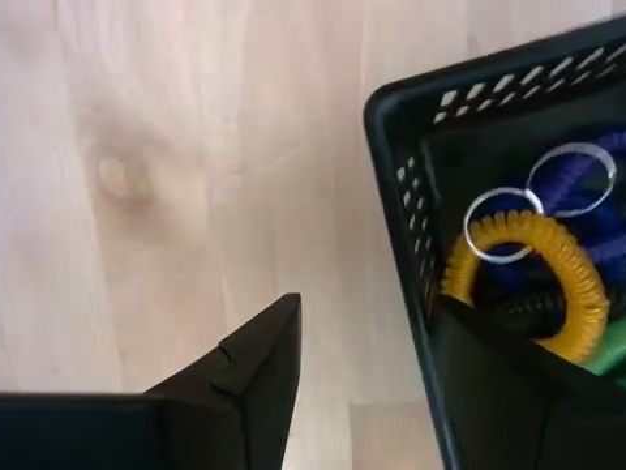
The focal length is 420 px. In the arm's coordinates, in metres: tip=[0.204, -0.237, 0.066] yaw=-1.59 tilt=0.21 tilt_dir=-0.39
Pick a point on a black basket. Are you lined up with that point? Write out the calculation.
Black basket: pixel (477, 146)
Where the gripper would land: (334, 255)
Offset right in the image ~ 0.057 m
Offset up in the image ~ 0.046 m
Image right, in the arm's axes = (cos(yaw), sin(yaw)) = (cos(-1.59), sin(-1.59)) = (-0.019, -1.000)
Image up, in the arm's axes = (-sin(yaw), cos(yaw)) = (1.000, -0.019)
Move = offset right * image right + offset up * image up = 0.057 * (-0.019, -1.000) + 0.046 * (1.000, -0.019) = (0.045, -0.058) m
New position = tip + move = (0.204, -0.237) + (0.045, -0.058) = (0.249, -0.295) m
Distance to move = sqrt(0.045**2 + (-0.058)**2) = 0.073 m
Lined up (within 0.02 m)? 0.073 >= 0.02, so no
